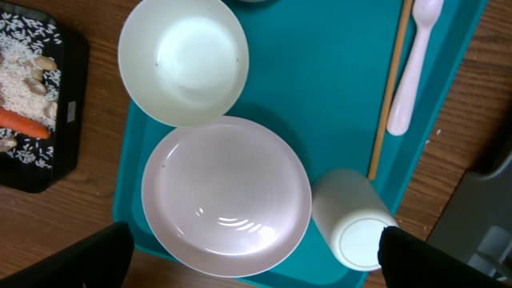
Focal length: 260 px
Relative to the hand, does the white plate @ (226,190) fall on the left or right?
left
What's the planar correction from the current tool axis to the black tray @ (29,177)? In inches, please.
left by 10.7; down by 3.9
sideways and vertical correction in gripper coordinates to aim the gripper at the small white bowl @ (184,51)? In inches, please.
left by 3.0; up by 1.6
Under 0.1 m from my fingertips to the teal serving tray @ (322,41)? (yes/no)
no
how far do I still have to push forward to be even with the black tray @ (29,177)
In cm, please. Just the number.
18.7
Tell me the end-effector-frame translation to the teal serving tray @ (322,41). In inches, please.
right by 2.6; up by 2.0; forward by 8.2
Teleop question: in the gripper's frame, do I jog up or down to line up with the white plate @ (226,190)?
down
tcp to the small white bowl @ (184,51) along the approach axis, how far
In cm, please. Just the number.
21.3
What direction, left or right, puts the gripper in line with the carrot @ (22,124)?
left
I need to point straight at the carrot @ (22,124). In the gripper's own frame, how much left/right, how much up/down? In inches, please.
left by 10.3; down by 1.3
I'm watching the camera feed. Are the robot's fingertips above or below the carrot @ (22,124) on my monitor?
below
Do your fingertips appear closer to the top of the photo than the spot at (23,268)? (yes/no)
yes
